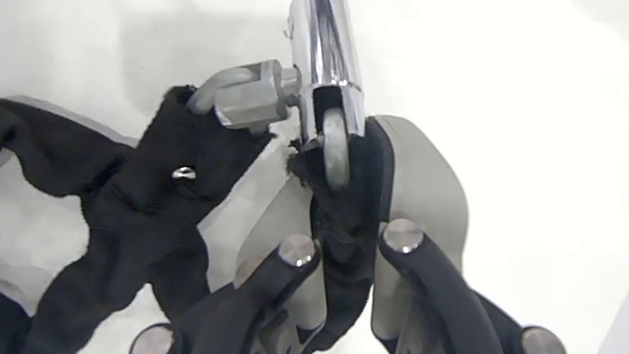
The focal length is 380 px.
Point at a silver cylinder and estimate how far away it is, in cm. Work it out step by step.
Location: (317, 19)
Edges: (298, 69), (356, 61)
Size in pixels = √((356 − 298)² + (69 − 61)²) = 59 px
Physical size ≈ 1.6 cm
Distance = focal length × physical size ÷ size in pixels = 380 × 1.6 ÷ 59 = 10.3 cm
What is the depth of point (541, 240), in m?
0.22
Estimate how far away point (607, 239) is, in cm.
23.7
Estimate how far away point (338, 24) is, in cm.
10.5
